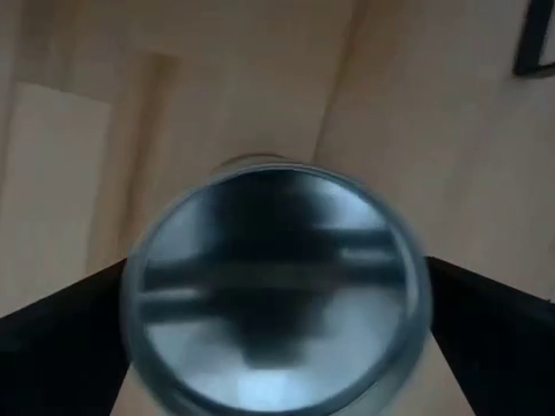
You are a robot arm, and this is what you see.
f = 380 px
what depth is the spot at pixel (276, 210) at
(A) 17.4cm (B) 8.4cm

(B) 8.4cm

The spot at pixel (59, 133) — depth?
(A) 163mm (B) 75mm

(A) 163mm

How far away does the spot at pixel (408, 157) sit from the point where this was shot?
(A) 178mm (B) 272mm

(A) 178mm

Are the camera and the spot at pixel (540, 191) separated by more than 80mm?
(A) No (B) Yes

(B) Yes

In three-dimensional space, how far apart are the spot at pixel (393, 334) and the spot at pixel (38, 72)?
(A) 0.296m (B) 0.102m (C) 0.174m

(C) 0.174m

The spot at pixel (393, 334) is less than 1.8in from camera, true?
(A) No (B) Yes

(A) No

